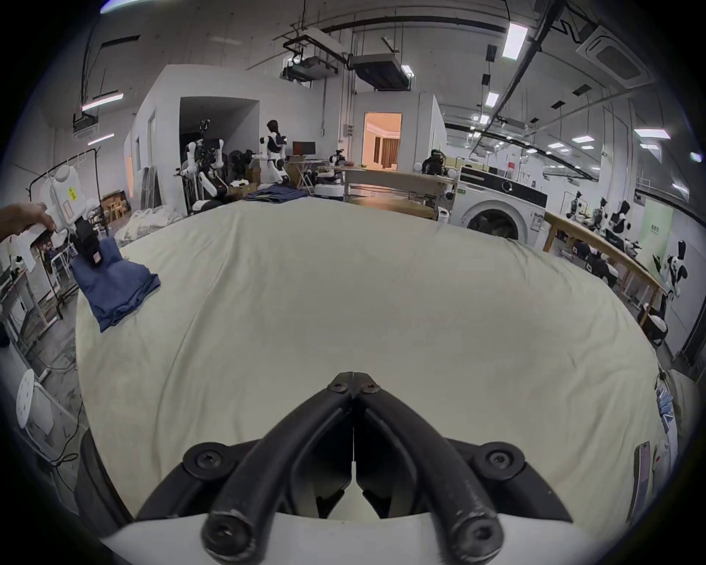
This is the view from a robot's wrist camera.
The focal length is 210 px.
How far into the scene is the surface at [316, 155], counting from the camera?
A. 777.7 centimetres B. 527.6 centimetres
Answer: B. 527.6 centimetres
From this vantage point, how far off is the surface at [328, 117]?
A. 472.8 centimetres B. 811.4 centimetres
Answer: A. 472.8 centimetres
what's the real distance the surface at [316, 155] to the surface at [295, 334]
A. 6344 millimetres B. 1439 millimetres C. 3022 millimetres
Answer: A. 6344 millimetres
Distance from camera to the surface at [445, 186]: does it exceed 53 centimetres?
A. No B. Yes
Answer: B. Yes
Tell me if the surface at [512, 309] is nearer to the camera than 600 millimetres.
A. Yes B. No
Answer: A. Yes
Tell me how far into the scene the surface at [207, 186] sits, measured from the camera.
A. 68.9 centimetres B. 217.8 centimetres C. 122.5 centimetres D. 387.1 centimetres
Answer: B. 217.8 centimetres
